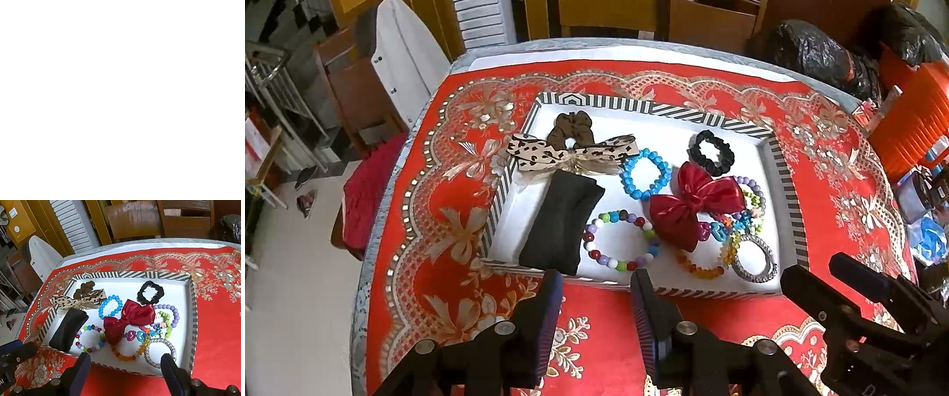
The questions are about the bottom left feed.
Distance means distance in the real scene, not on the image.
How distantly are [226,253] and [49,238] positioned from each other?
1.170m

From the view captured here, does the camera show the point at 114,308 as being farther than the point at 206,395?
Yes

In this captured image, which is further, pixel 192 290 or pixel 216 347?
pixel 192 290

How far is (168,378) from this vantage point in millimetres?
85

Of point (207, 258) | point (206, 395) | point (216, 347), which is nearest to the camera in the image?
point (206, 395)

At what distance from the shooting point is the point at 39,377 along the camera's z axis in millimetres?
237

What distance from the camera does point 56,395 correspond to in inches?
2.29

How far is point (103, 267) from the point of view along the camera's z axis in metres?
0.451

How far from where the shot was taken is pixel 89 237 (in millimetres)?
1057

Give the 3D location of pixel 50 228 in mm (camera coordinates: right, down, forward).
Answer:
(-577, -602, 911)

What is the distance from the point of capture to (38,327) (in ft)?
1.148

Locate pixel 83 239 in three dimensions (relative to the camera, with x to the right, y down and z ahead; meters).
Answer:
(-0.315, -0.505, 1.051)

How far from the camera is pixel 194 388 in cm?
6.0

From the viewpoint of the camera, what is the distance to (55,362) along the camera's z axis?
25.6cm

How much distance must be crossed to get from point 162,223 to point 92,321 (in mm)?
762

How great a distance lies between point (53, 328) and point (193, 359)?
0.326m

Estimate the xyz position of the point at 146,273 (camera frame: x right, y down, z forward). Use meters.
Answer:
(0.063, -0.061, 0.321)

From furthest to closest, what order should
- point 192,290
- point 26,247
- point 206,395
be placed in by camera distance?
point 26,247, point 192,290, point 206,395

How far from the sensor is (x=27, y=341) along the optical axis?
0.323 metres

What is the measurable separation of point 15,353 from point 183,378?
6.50 inches

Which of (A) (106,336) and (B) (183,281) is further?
(B) (183,281)

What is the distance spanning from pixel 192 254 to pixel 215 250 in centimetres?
11.6

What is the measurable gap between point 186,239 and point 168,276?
311mm
